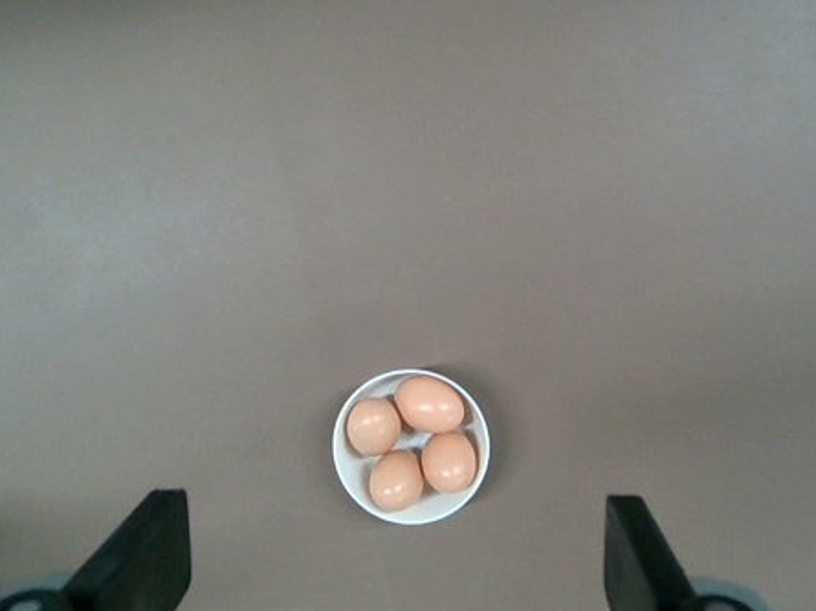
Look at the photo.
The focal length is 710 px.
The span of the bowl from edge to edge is 12.1 cm.
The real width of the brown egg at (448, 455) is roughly 4.1 cm.
